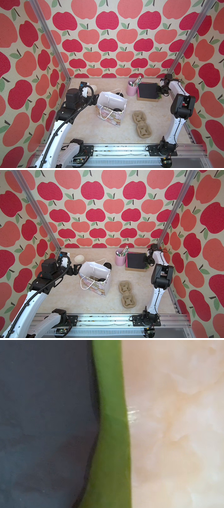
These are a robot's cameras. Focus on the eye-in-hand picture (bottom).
What's the distance from my viewpoint to the spot at pixel (x=137, y=464)? 16.3cm
Looking at this photo, would you say the spot at pixel (x=215, y=440) is nearer to the camera than the spot at pixel (x=35, y=372)? no
Please tell me whether the spot at pixel (x=177, y=353) or the spot at pixel (x=9, y=373) is farther from the camera. the spot at pixel (x=177, y=353)
From where this photo was taken, how far away is the spot at pixel (x=25, y=411)? 11.4cm
What is the depth value of the spot at pixel (x=152, y=419)? 16.0cm
Taking depth into account, what's the distance between the spot at pixel (x=177, y=353) and the spot at pixel (x=137, y=464)? 7.6cm
how far is it the spot at pixel (x=35, y=372) to the spot at pixel (x=25, y=411) 2.2cm
